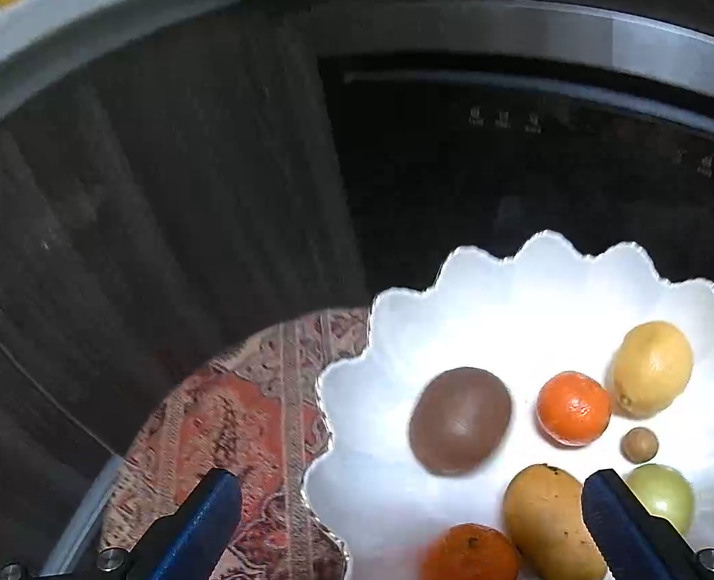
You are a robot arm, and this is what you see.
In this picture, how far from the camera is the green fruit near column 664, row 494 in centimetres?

14.4 cm.

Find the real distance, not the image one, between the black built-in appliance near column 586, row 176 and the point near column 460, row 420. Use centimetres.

27.5 cm.

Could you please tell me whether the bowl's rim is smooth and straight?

No, the bowl's rim is scalloped, with a wavy edge.

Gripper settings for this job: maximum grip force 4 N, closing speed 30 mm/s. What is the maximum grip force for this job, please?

4 N

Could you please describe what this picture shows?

A gripper reaches over a white bowl holding several round fruits and fruit-like items in orange, yellow, green and brown, with dark furniture and a patterned rug nearby.

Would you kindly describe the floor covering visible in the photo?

It is a patterned rug in red and beige tones.

